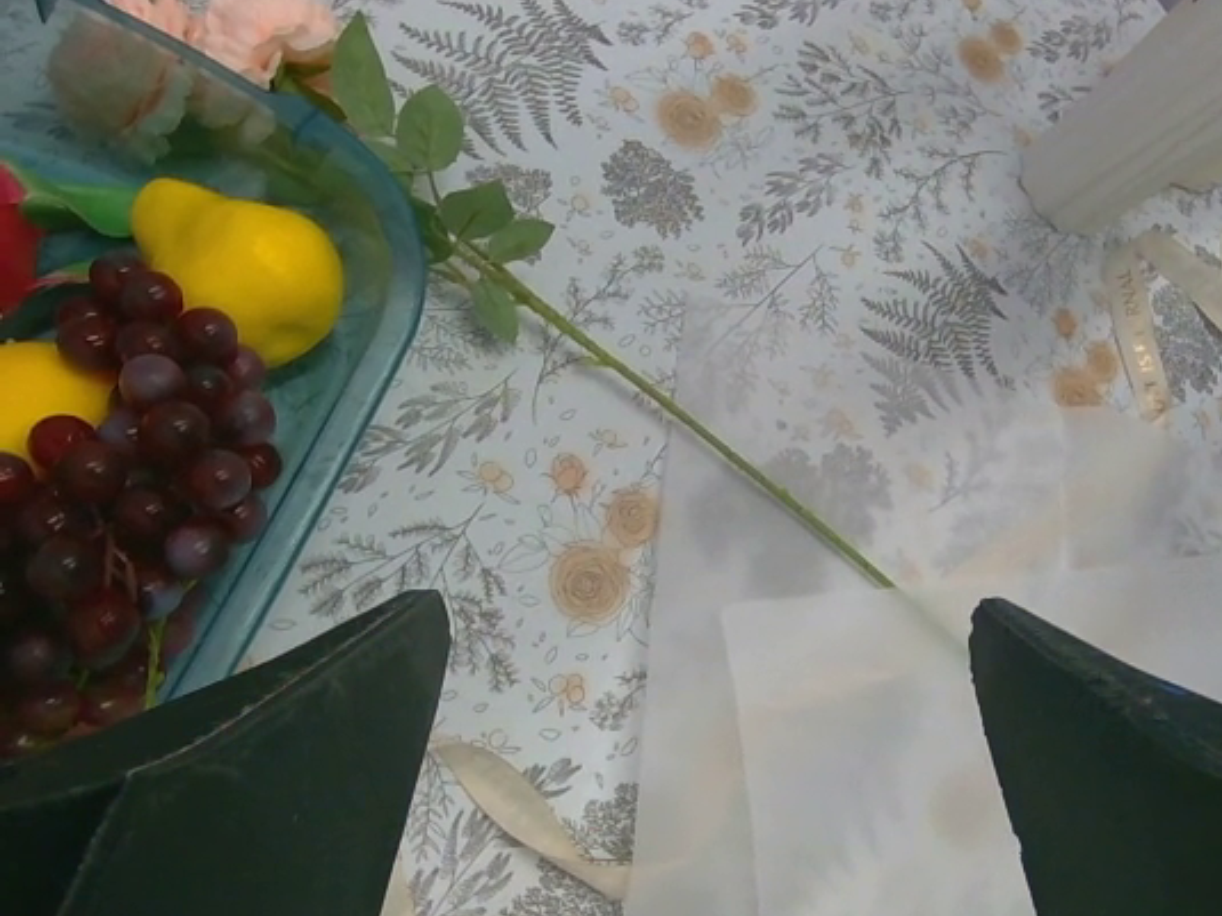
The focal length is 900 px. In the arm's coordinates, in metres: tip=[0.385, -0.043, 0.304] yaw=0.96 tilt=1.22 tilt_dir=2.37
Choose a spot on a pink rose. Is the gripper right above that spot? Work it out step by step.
Pink rose: at (261, 28)
Going straight down, the gripper lands at: (461, 725)
Error right in the image ≈ -0.119 m
Error up in the image ≈ 0.280 m
Image right, in the arm's axes = (cos(yaw), sin(yaw)) = (cos(0.96), sin(0.96)) = (0.574, 0.819)
Image up, in the arm's axes = (-sin(yaw), cos(yaw)) = (-0.819, 0.574)
Move = error right × image right + error up × image up = -0.119 × (0.574, 0.819) + 0.280 × (-0.819, 0.574) = (-0.298, 0.063) m
Goal = tip + move = (0.385, -0.043) + (-0.298, 0.063) = (0.087, 0.020) m
Length of the move = √((-0.298)² + 0.063²) = 0.305 m
Lined up (within 0.02 m)? 0.305 ≥ 0.02, so no
